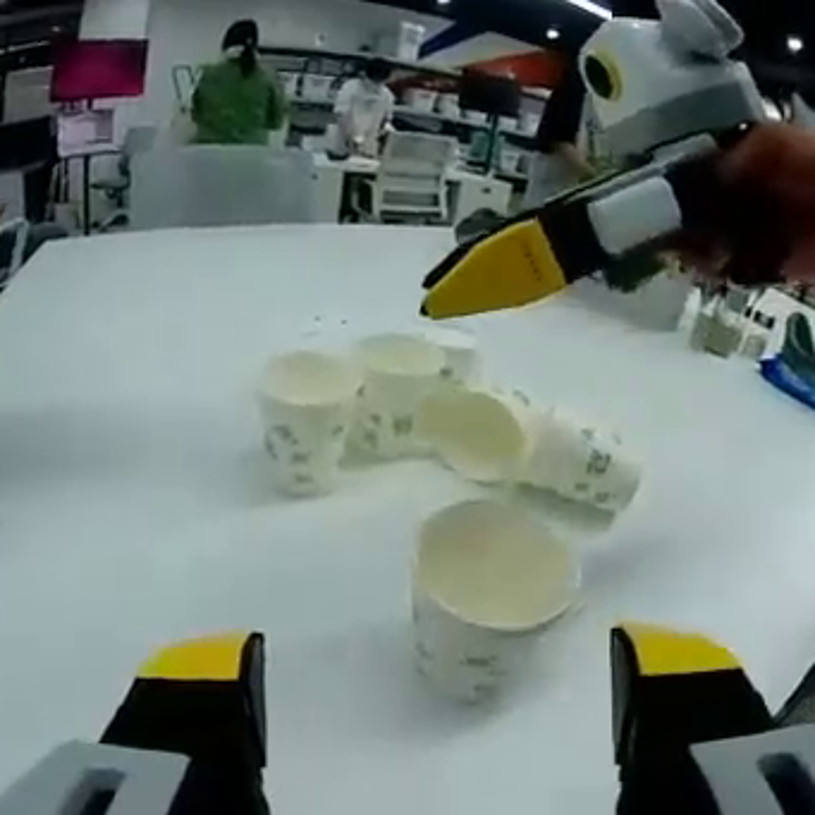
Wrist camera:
**Could you tell me whether the white paper cup at column 307, row 393 would fit into a gap 10 centimetres wide? Answer yes or no.**
yes

**Give me a length estimate for the white paper cup at column 307, row 393. Answer in a sentence.**
Tip to tip, the white paper cup at column 307, row 393 measures about 10.0 centimetres.

**From this vantage point, how far off is the white paper cup at column 307, row 393? Answer in a sentence.**
The image puts the white paper cup at column 307, row 393 at a depth of 32.4 centimetres.

